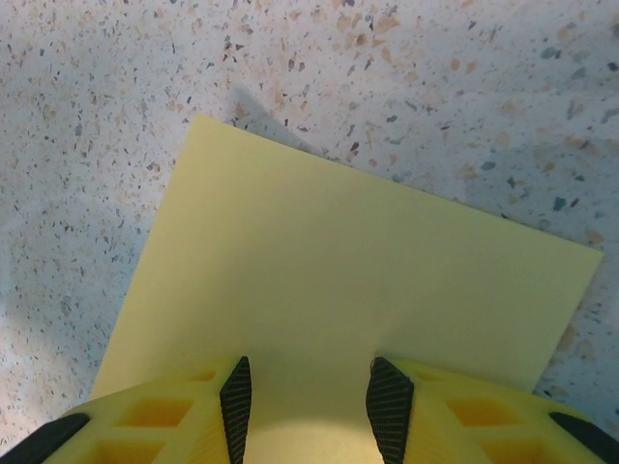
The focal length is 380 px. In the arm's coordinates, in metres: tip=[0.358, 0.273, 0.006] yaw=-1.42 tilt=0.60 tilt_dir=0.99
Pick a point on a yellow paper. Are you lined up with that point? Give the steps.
Yellow paper: at (297, 261)
Going straight down, the gripper lands at: (322, 371)
Offset right in the picture ≈ -0.007 m
Offset up in the picture ≈ 0.027 m
Picture right, in the arm's axes = (cos(yaw), sin(yaw)) = (cos(-1.42), sin(-1.42)) = (0.150, -0.989)
Picture up, in the arm's axes = (-sin(yaw), cos(yaw)) = (0.989, 0.150)
Move = offset right × picture right + offset up × picture up = -0.007 × (0.150, -0.989) + 0.027 × (0.989, 0.150) = (0.026, 0.011) m
Target = tip + move = (0.358, 0.273) + (0.026, 0.011) = (0.384, 0.284) m
Distance to move = √(0.026² + 0.011²) = 0.028 m
Lined up (within 0.02 m)? 0.028 ≥ 0.02, so no
